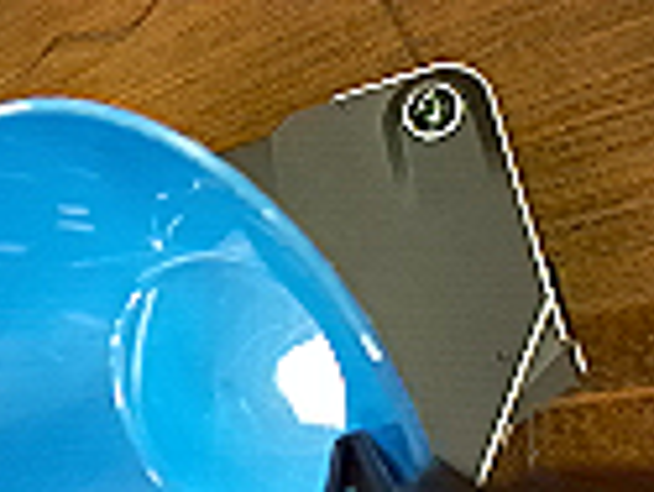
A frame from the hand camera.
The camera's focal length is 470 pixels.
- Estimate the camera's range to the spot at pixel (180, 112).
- 87.3 cm.
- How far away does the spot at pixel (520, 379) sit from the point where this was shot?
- 39.7 cm.
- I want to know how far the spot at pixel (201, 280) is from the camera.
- 17.3 cm.
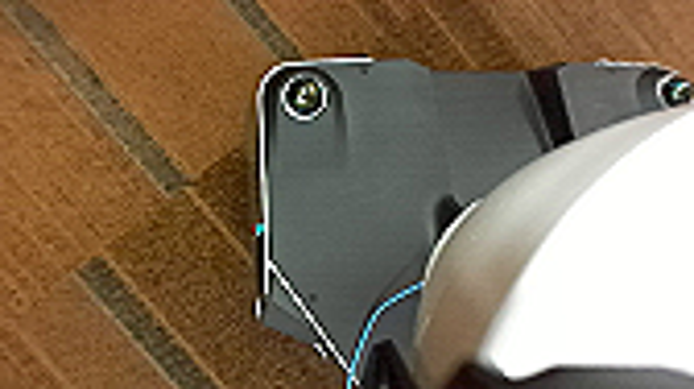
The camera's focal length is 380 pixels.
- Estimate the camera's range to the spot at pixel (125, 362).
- 63.4 cm.
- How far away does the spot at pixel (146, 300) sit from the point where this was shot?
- 64.7 cm.
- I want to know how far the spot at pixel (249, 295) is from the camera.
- 67.6 cm.
